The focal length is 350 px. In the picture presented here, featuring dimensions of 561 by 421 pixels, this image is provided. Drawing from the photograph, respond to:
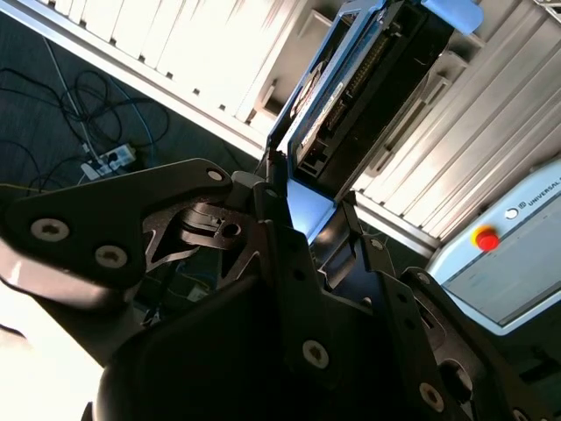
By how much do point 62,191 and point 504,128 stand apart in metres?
0.546

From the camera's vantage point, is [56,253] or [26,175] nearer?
[56,253]

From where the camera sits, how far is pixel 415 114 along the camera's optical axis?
45.3 cm

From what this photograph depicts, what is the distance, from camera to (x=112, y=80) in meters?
1.246

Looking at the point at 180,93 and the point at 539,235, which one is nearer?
the point at 180,93

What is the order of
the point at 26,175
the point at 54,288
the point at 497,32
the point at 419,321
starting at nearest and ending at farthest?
the point at 54,288 → the point at 419,321 → the point at 497,32 → the point at 26,175

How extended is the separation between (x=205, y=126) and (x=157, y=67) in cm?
9.7

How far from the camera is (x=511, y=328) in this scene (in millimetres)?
611

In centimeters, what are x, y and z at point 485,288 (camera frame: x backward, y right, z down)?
(-56.7, 34.0, 13.2)

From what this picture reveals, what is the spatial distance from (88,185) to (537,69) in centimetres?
54.3

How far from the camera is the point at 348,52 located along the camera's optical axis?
13.9cm

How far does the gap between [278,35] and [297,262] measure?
0.410 m

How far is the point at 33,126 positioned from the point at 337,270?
5.209 feet

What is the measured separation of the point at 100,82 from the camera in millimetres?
1251

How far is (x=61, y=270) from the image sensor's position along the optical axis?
0.062 metres

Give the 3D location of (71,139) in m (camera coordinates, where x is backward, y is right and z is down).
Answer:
(-1.352, -0.817, -0.275)

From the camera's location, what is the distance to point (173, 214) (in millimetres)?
95

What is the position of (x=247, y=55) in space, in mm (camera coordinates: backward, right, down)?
(-441, -40, -196)

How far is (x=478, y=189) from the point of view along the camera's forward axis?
0.519 meters

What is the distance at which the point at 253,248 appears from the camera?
98mm

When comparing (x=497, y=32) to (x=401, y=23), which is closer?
(x=401, y=23)

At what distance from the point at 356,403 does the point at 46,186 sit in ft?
5.597

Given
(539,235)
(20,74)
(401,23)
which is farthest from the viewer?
(20,74)
